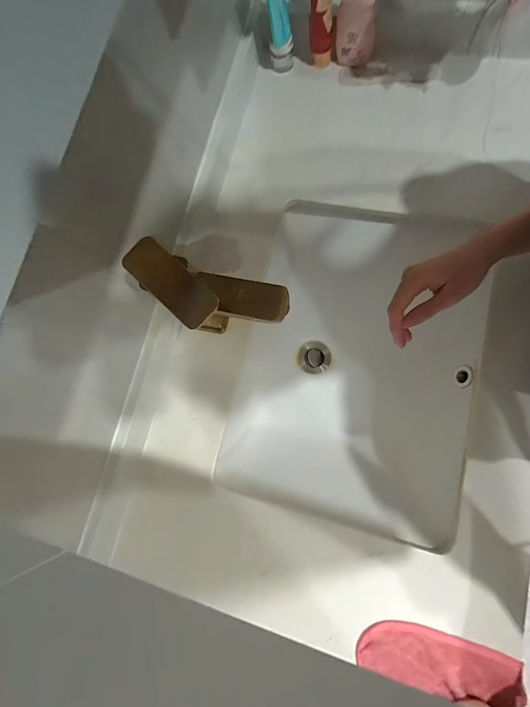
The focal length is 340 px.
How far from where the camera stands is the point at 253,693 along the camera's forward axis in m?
0.077

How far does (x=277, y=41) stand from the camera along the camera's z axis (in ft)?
1.683

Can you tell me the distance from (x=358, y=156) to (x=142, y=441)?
1.720ft

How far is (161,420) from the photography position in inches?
17.85

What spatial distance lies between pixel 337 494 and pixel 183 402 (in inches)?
11.53

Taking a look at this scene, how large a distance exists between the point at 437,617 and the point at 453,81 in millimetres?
727

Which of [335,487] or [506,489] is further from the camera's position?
[335,487]

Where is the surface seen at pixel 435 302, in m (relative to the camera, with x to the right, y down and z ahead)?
(0.175, -0.051, 0.335)

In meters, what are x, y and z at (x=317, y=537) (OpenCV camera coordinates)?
(0.066, 0.227, 0.418)

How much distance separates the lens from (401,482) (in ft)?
1.783

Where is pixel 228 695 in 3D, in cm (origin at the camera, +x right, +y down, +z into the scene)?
(-0.8, 7.4, 7.5)

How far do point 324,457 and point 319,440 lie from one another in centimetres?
2.8

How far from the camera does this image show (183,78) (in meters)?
0.452

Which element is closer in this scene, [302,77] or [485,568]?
[485,568]

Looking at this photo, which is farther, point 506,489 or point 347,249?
point 347,249

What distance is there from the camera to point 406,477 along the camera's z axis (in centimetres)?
54.5

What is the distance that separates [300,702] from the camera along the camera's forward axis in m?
0.076

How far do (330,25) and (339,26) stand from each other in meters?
0.013

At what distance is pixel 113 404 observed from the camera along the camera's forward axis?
1.323 ft

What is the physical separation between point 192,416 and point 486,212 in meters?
0.508

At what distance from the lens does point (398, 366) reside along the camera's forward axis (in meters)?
0.573
